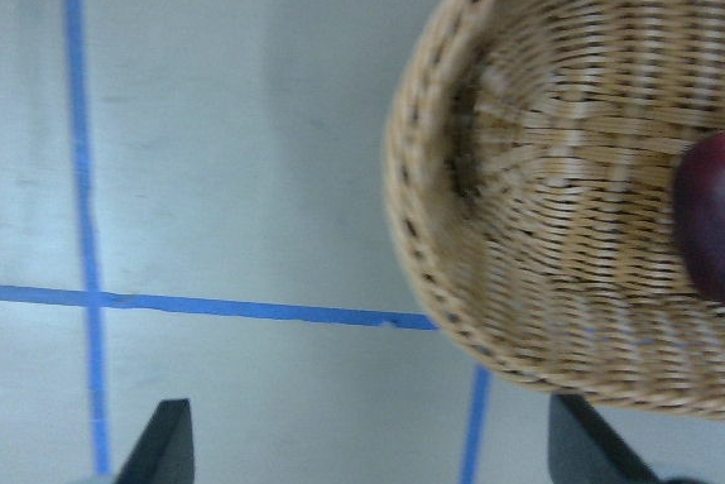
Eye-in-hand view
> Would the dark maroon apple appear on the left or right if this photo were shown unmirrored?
right
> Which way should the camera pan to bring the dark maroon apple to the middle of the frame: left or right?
right
